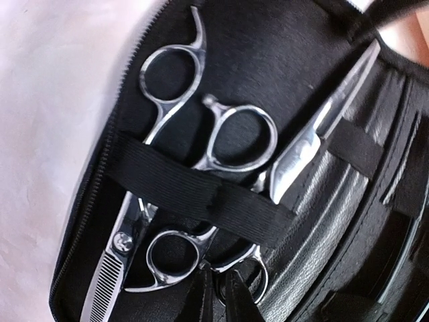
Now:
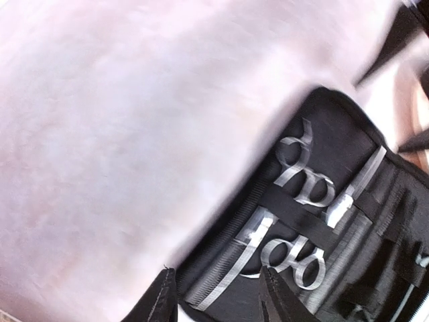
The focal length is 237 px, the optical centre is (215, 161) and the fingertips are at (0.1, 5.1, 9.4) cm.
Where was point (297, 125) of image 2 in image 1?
[185, 25]
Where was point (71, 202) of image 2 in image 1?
out of view
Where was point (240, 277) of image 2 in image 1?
[127, 296]
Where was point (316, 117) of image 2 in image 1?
[218, 1]
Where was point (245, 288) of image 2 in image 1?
[144, 312]
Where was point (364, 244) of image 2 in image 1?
[355, 223]
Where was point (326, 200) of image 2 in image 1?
[266, 152]
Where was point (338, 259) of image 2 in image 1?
[305, 253]
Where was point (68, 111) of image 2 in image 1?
out of view
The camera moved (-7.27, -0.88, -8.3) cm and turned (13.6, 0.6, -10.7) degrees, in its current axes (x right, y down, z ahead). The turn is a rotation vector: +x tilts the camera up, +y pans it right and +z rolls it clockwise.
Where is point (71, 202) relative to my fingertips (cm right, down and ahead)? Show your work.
Same point in image 1: out of view, so can't triangulate
Estimated depth ≈ 16.6 cm
Right of the camera ≈ -11.6 cm
Down from the camera ≈ 3.3 cm
Offset = (right, down, depth) − fingertips = (-11.6, 3.3, 16.6) − (0.1, 5.1, 9.4) = (-11.7, -1.8, 7.2) cm
Would closing now pinch that exact spot? no
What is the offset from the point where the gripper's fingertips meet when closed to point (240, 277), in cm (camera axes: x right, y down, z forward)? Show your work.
Same point in image 1: (127, 296)
Lens distortion: too large to triangulate
Estimated depth ≈ 16.2 cm
Right of the camera ≈ 1.9 cm
Down from the camera ≈ 8.6 cm
Offset = (right, down, depth) − fingertips = (1.9, 8.6, 16.2) − (0.1, 5.1, 9.4) = (1.8, 3.5, 6.8) cm
Would closing now pinch that exact spot? no
